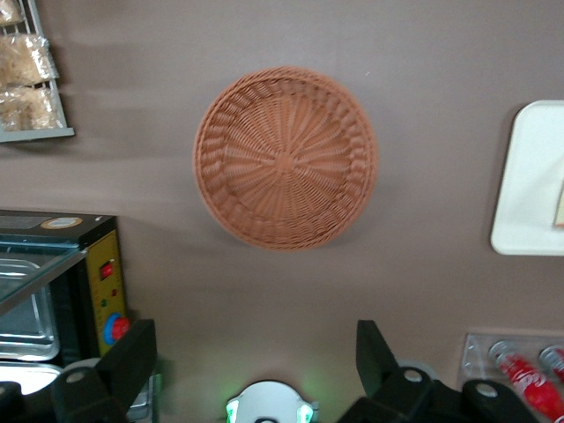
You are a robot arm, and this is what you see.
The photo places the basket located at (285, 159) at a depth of 22.9 inches.
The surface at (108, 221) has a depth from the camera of 24.3 inches.
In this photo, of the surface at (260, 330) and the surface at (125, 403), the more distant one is the surface at (260, 330).
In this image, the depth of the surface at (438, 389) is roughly 4.0 inches.
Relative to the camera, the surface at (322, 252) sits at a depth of 25.4 inches.
